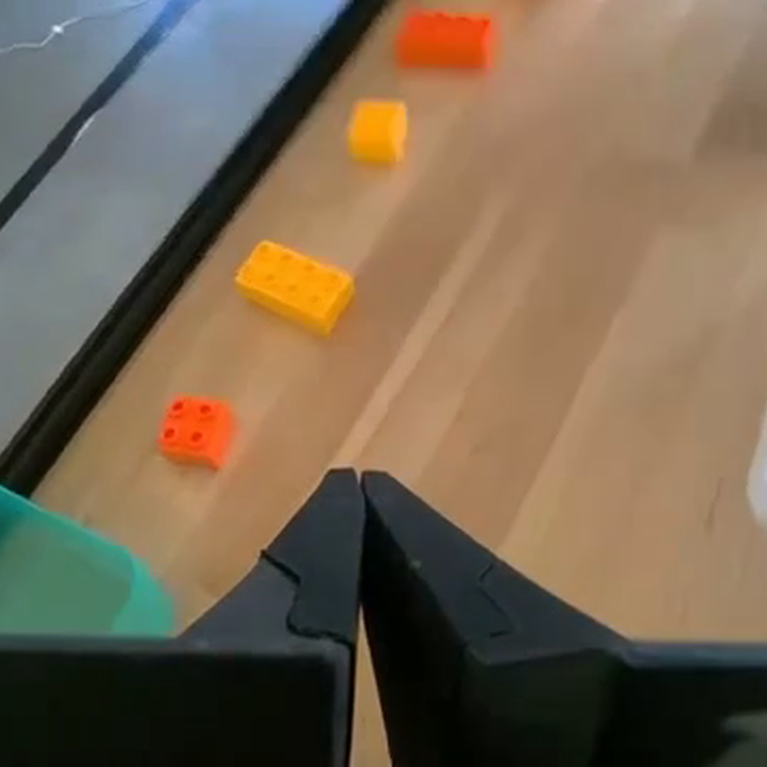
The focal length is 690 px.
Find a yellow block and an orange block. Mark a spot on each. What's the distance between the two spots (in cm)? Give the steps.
Yellow block: pixel (297, 286), depth ≈ 40.2 cm
Orange block: pixel (197, 422), depth ≈ 37.6 cm
Gap in the image plane ≈ 9.5 cm
Depth gap = 40.2 - 37.6 = 2.6 cm
Distance = sqrt(gap in the image plane^2 + depth gap^2) = sqrt(9.5^2 + 2.6^2) = 9.8 cm
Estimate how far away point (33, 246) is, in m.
1.667
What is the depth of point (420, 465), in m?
0.353
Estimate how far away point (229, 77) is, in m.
1.827
